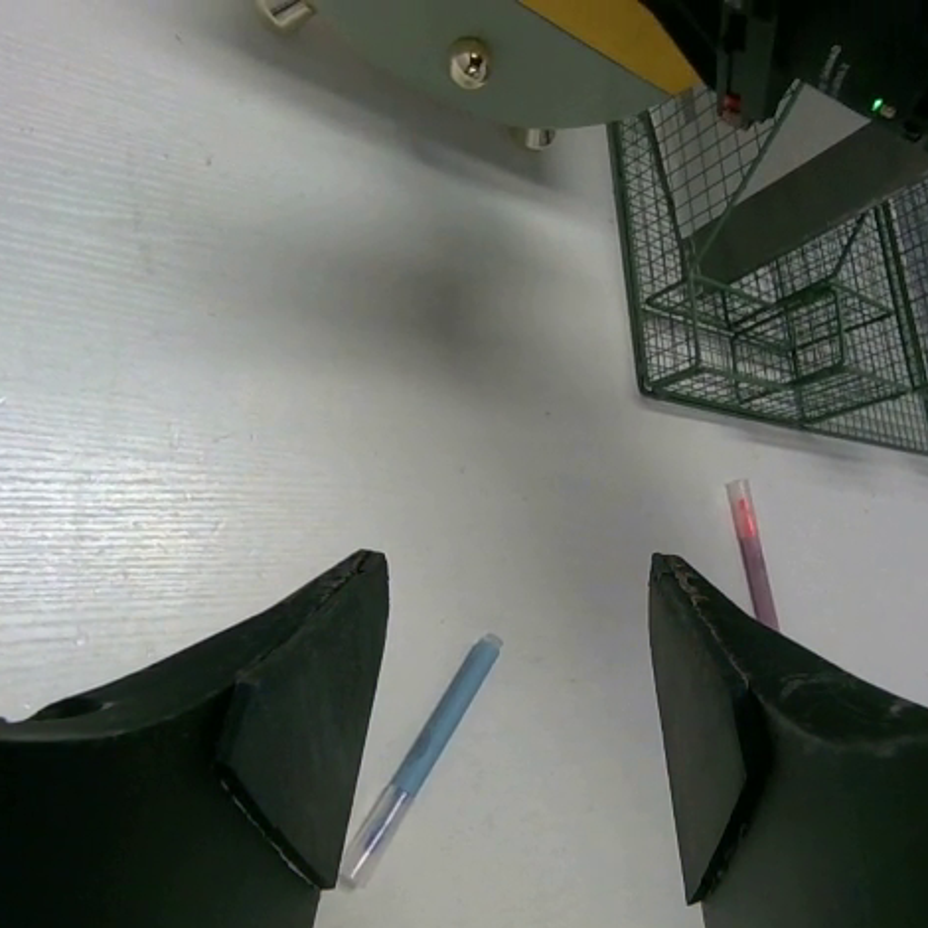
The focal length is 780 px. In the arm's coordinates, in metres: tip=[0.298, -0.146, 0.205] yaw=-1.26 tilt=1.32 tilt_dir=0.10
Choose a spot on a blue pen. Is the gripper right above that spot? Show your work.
Blue pen: pixel (372, 838)
Where the gripper would land: (200, 666)
Error right in the image ≈ 0.077 m
Error up in the image ≈ -0.062 m
Image right, in the arm's axes = (cos(yaw), sin(yaw)) = (cos(-1.26), sin(-1.26)) = (0.306, -0.952)
Image up, in the arm's axes = (-sin(yaw), cos(yaw)) = (0.952, 0.306)
Move = error right · image right + error up · image up = 0.077 · (0.306, -0.952) + (-0.062) · (0.952, 0.306) = (-0.035, -0.092) m
Target = tip + move = (0.298, -0.146) + (-0.035, -0.092) = (0.263, -0.238) m
Length of the move = √((-0.035)² + (-0.092)²) = 0.098 m
Lined up (within 0.02 m)? 0.098 ≥ 0.02, so no
